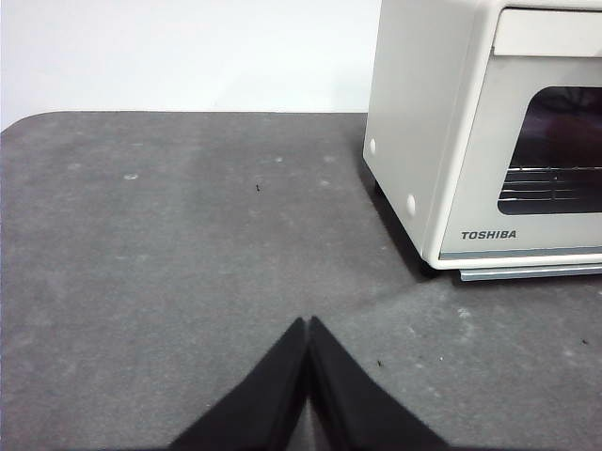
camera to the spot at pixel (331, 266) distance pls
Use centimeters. It's 35.8 cm away.
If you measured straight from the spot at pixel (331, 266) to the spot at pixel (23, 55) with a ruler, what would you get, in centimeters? 56.6 cm or so.
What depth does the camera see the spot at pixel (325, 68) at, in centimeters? 66.5 cm.
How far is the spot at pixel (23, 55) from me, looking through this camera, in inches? It's about 23.9 in away.
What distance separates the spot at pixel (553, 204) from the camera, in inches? Approximately 12.0 in.
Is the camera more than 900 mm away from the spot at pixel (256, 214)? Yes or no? no
